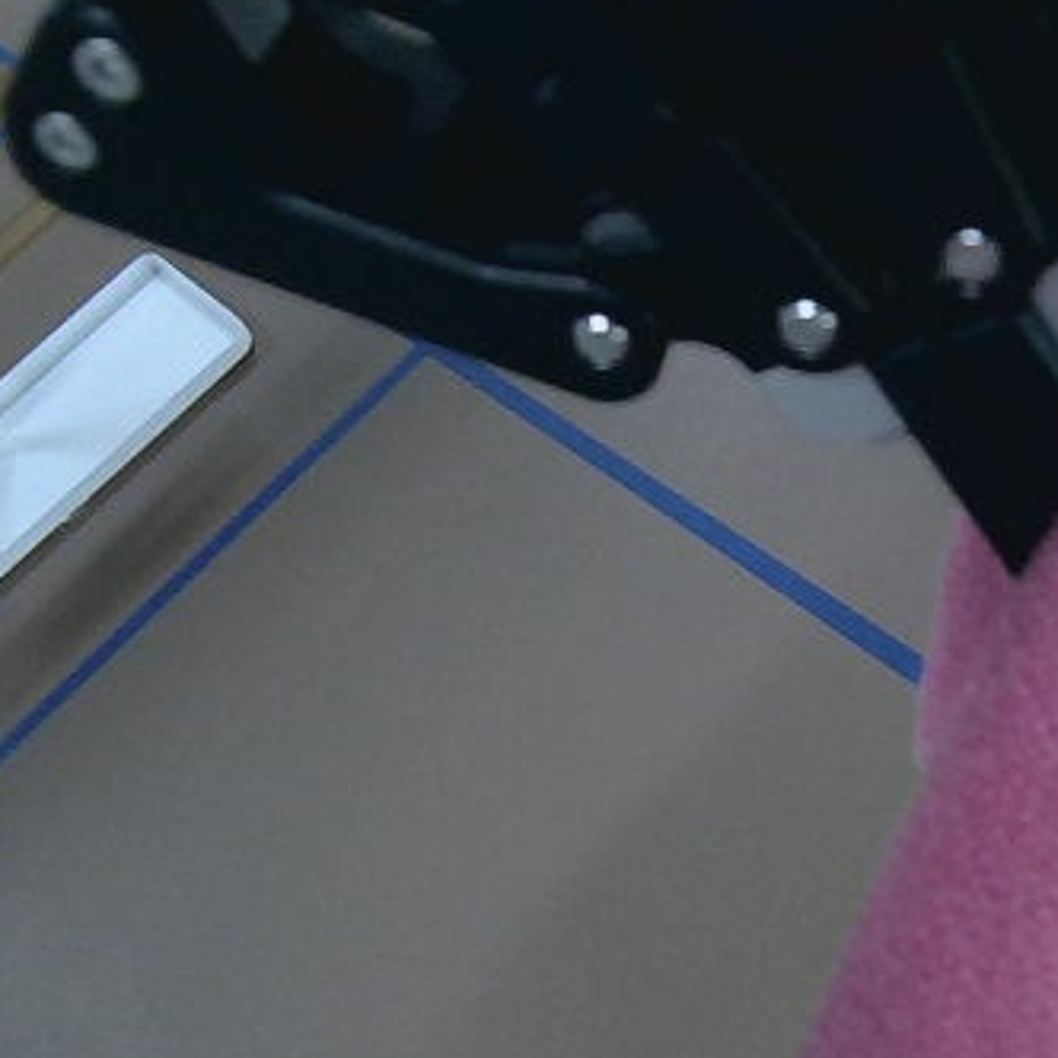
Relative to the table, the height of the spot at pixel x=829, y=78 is 14.2 in.
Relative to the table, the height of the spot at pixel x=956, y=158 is 13.9 in.
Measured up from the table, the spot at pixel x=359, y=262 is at 13.8 in.
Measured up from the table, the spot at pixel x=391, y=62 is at 14.4 in.
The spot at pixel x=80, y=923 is 0.0 in above the table.
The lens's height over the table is 17.0 in.
